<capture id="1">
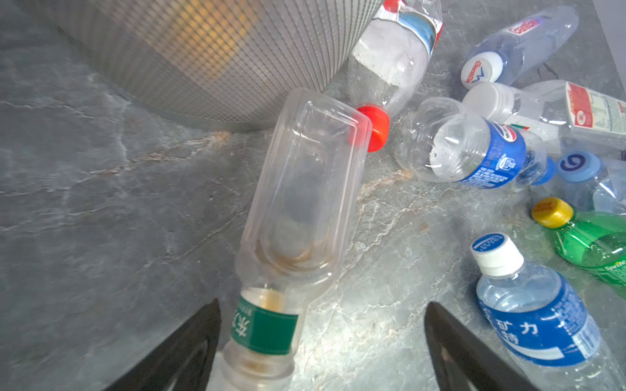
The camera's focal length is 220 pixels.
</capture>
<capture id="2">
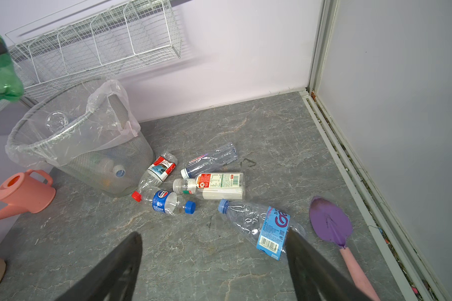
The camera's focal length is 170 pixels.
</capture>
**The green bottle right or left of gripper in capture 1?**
right

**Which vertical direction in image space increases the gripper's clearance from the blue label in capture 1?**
down

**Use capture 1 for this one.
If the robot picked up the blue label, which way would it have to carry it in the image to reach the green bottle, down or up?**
down

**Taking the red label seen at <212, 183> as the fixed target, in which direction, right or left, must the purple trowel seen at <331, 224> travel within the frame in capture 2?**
left

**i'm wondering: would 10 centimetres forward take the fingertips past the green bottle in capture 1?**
no

